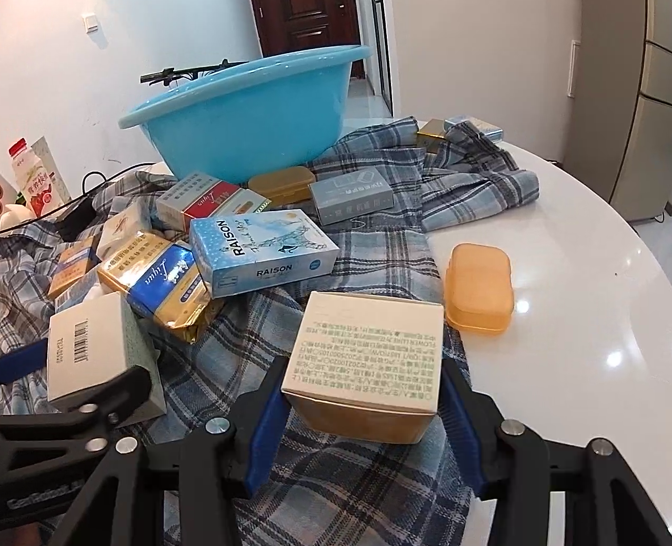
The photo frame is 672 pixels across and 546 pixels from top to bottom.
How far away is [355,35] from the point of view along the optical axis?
10.163ft

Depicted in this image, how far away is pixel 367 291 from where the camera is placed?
19.6cm

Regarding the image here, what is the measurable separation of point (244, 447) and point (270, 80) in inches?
9.45

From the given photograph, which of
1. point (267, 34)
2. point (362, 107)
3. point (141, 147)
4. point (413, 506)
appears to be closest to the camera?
point (413, 506)

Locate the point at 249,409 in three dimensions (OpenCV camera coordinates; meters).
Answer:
(-0.025, 0.038, 0.084)

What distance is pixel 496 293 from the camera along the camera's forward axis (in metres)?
0.16

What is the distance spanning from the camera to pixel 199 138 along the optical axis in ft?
0.84

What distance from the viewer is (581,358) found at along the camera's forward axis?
0.471 feet

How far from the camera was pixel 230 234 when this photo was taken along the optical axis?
7.42 inches

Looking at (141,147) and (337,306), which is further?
(141,147)

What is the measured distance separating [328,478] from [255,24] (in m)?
4.17

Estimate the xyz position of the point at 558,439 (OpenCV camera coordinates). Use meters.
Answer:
(0.110, 0.084, 0.118)

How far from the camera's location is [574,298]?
0.563 ft

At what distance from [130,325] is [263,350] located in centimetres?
8.0

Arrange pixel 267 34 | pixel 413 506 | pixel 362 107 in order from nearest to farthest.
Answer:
1. pixel 413 506
2. pixel 362 107
3. pixel 267 34

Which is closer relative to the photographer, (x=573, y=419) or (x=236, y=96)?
(x=573, y=419)

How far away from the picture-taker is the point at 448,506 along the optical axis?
0.10 metres

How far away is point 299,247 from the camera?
0.648ft

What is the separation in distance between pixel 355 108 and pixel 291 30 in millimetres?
1647

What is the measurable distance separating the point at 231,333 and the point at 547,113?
1.79 metres

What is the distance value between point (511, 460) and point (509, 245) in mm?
190

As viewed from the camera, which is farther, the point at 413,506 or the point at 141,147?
the point at 141,147

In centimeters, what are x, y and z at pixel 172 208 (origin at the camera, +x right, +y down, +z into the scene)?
(-13.4, -5.2, 23.7)
